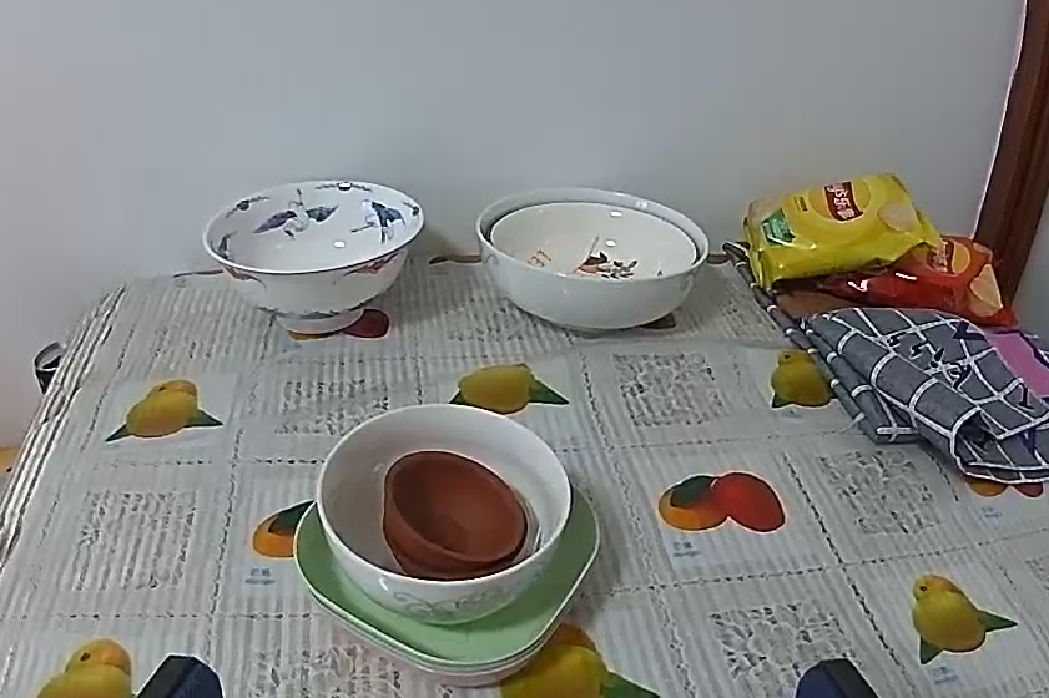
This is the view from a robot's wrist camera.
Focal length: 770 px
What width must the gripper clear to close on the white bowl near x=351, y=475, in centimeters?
approx. 11.9cm
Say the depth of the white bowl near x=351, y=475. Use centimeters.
approx. 37.8cm
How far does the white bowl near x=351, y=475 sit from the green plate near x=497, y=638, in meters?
approx. 0.109m
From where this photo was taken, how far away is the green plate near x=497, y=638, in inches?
approx. 13.7in
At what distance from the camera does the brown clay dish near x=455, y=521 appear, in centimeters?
approx. 37.9cm
